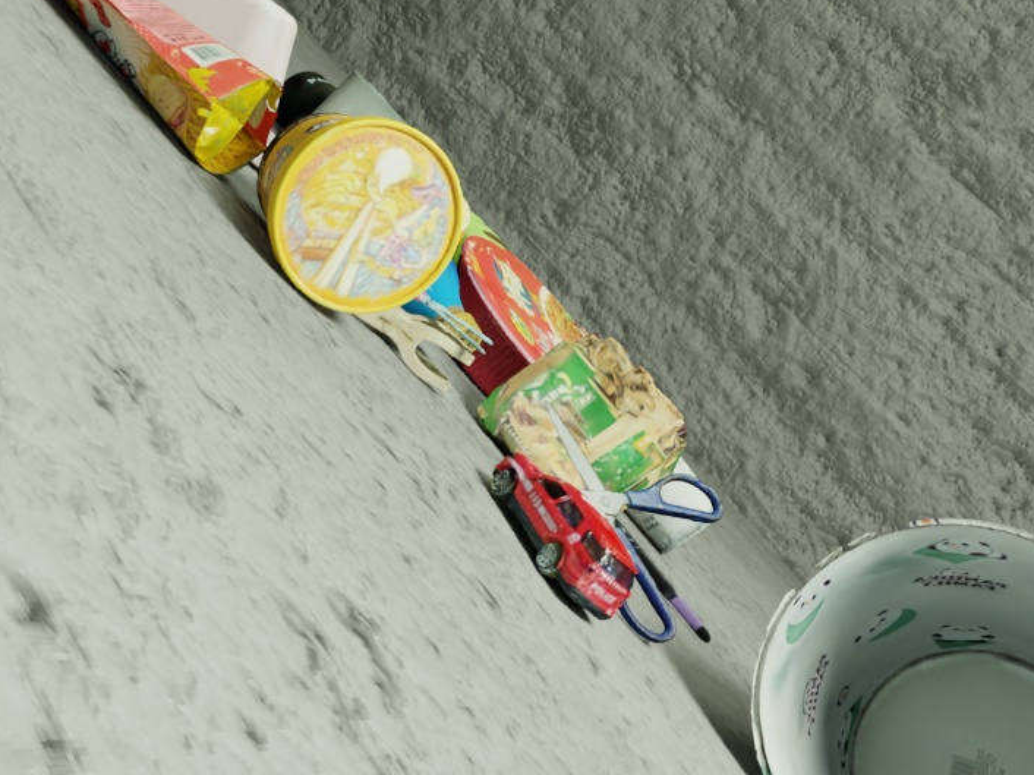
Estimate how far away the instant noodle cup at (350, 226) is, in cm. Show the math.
Edges: (263, 212), (468, 212)
True size parallel to the image plane ≈ 12.9 cm
Size in pixels = 468 − 263 = 205 px
Focal length ≈ 1340 px
Distance = focal length × true size / size in pixels = 1340 × 12.9 / 205 = 84.3 cm
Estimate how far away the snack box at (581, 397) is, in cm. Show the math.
Edges: (530, 364), (650, 486)
True size parallel to the image plane ≈ 12.6 cm
Size in pixels = √((650 − 530)² + (486 − 364)²) = 171 px
Distance = focal length × true size / size in pixels = 1340 × 12.6 / 171 = 98.7 cm
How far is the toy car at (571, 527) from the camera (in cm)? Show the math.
Edges: (495, 466), (627, 599)
True size parallel to the image plane ≈ 10.9 cm
Size in pixels = √((627 − 495)² + (599 − 466)²) = 187 px
Distance = focal length × true size / size in pixels = 1340 × 10.9 / 187 = 78.1 cm
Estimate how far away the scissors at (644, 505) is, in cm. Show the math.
Edges: (549, 402), (635, 630)
True size parallel to the image plane ≈ 15.8 cm
Size in pixels = √((635 − 549)² + (630 − 402)²) = 244 px
Distance = focal length × true size / size in pixels = 1340 × 15.8 / 244 = 86.8 cm
